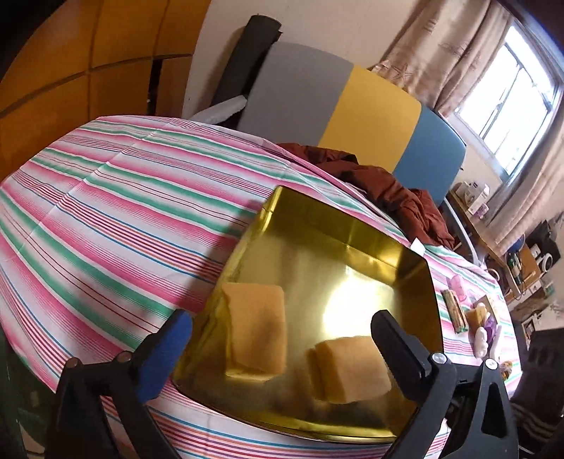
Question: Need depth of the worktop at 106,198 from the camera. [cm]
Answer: 24.4 centimeters

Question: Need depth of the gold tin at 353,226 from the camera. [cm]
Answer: 30.8 centimeters

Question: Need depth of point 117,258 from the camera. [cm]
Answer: 20.0 centimeters

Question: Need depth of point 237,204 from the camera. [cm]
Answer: 31.9 centimeters

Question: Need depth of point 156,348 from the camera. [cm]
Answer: 7.1 centimeters

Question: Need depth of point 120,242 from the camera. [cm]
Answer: 21.4 centimeters

